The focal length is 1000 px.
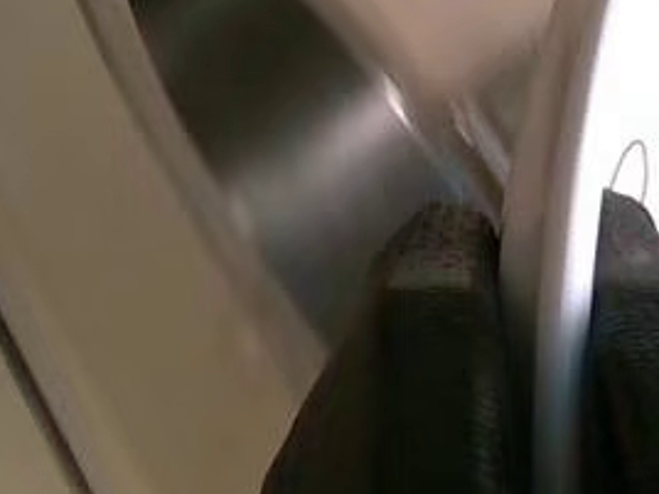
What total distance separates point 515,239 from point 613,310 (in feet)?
0.034

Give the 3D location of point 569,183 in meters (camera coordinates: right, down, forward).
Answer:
(0.018, -0.005, 0.074)

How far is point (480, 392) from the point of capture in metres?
0.064

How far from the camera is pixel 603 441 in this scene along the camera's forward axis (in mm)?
66

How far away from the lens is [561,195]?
0.244ft

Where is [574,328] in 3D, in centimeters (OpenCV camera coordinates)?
(1.8, 0.6, 7.2)

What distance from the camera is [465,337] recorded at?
0.218 ft

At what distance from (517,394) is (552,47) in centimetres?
2.9

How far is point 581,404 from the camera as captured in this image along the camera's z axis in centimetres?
7.1

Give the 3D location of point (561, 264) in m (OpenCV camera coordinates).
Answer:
(0.017, 0.001, 0.073)

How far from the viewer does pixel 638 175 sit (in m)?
0.110

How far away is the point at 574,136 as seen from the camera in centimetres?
7.5

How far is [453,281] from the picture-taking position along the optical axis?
0.071m

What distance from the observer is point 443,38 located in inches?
30.96
